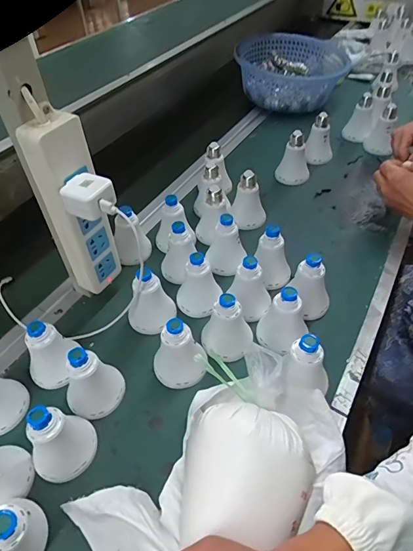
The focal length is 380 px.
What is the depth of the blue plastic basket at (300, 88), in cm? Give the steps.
Opposite edges: (236, 62), (351, 62)
True span ≈ 29.0 cm
Span in pixels = 351 − 236 = 115 px
Depth = focal length × true span / span in pixels = 380 × 29.0 / 115 = 95.8 cm
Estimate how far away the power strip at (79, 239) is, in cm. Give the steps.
Opposite edges: (32, 119), (101, 291)
True span ≈ 21.5 cm
Span in pixels = √((101 − 32)² + (291 − 119)²) = 185 px
Depth = focal length × true span / span in pixels = 380 × 21.5 / 185 = 44.2 cm
